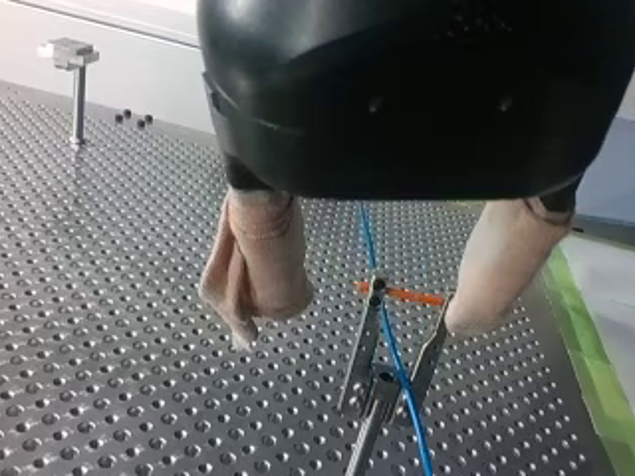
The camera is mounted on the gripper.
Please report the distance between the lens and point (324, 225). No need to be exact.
approximately 663 mm
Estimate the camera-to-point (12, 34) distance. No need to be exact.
approximately 1246 mm
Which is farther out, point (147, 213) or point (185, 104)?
point (185, 104)
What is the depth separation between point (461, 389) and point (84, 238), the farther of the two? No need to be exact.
approximately 84 mm
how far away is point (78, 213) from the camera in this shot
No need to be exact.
approximately 566 mm
